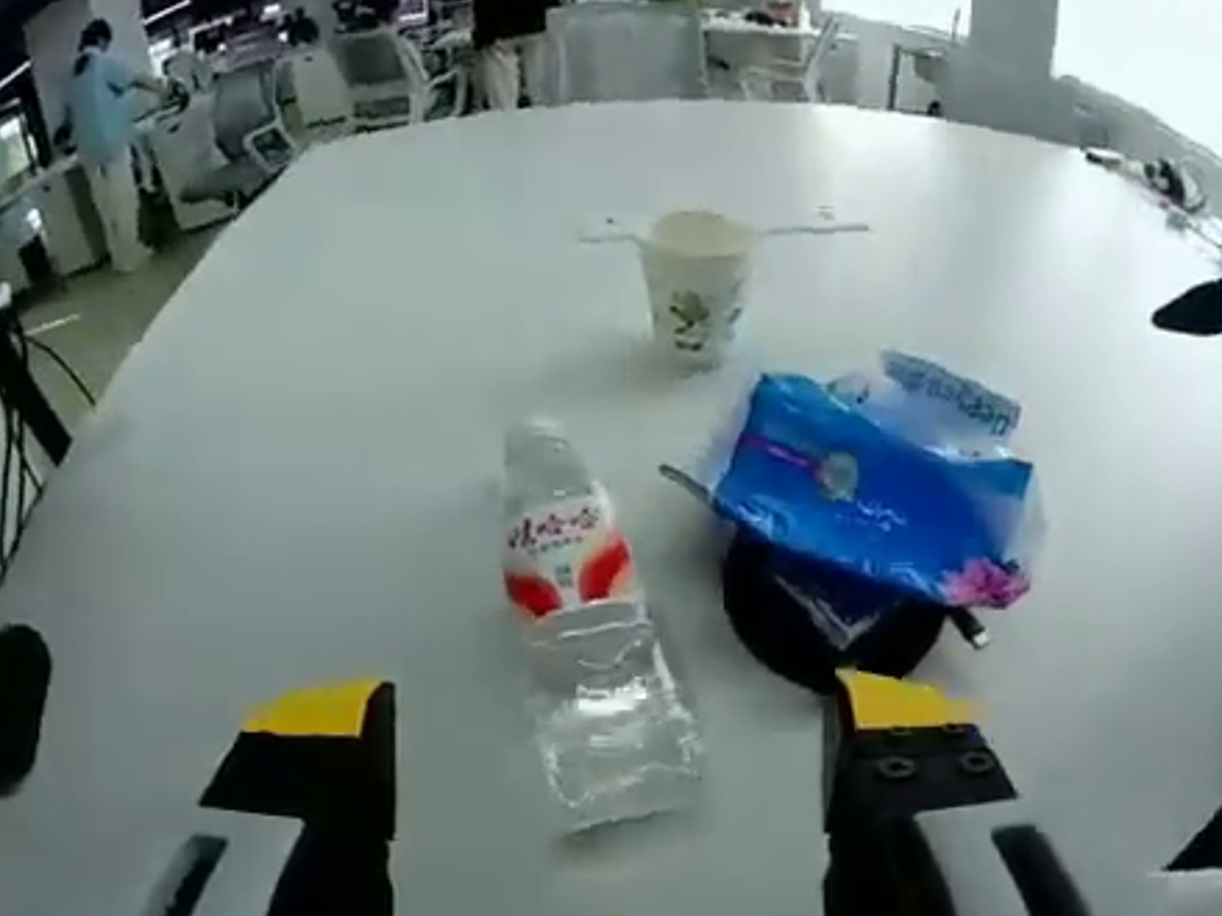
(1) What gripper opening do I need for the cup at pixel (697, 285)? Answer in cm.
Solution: about 5.8 cm
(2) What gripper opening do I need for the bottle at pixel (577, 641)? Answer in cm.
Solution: about 4.3 cm
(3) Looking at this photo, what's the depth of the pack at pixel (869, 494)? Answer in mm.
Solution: about 220 mm
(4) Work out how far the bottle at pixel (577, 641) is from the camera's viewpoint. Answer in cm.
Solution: about 18.2 cm
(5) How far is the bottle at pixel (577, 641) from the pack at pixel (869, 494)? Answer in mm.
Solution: about 128 mm
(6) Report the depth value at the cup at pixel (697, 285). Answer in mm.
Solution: about 323 mm
